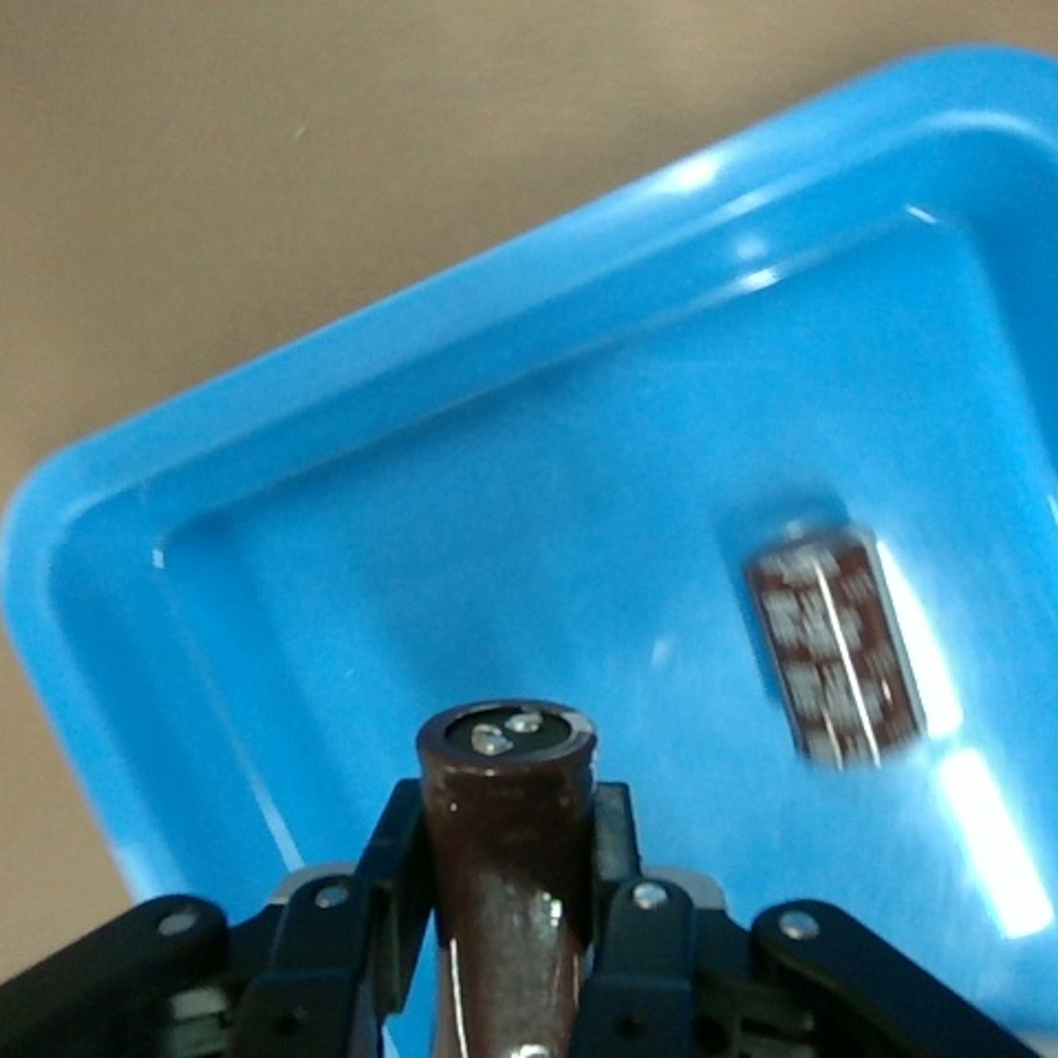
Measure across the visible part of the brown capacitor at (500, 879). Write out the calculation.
Real size: about 2.5 cm
Edge pixels: (433, 879), (591, 879)
Size in pixels = 591 - 433 = 158 px
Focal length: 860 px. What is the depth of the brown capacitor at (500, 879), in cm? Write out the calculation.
Distance from the camera = focal length * real size / size in pixels = 860 * 2.5 / 158 = 13.6 cm
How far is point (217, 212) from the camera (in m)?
0.211
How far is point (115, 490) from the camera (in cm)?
19.3
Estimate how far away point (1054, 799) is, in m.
0.205
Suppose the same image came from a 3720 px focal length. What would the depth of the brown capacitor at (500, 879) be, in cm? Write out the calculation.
Distance from the camera = focal length * real size / size in pixels = 3720 * 2.5 / 158 = 58.9 cm
